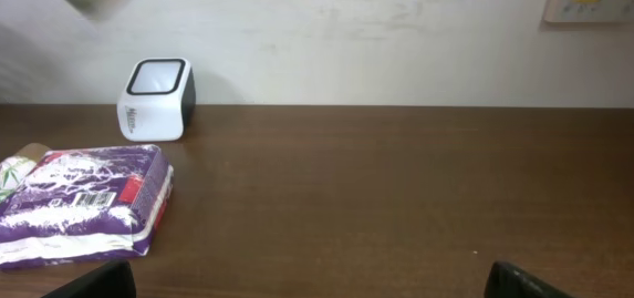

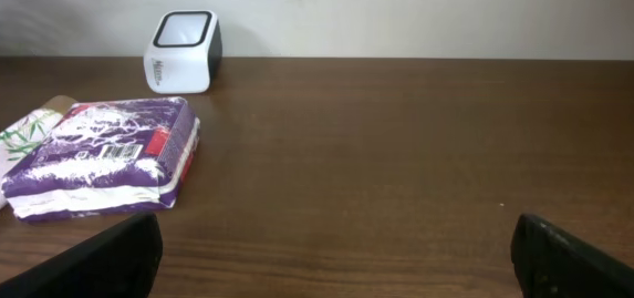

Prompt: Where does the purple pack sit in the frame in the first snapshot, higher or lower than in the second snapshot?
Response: lower

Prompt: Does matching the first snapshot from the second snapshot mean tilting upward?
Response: yes

